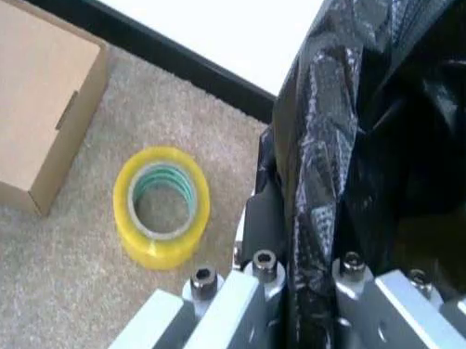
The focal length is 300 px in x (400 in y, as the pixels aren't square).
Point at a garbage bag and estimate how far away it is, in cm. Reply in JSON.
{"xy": [419, 105], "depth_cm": 14.7}
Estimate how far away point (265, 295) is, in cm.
8.7
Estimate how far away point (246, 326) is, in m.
0.076
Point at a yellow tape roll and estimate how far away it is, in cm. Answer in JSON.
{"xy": [155, 165], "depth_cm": 42.0}
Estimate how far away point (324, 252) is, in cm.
9.3
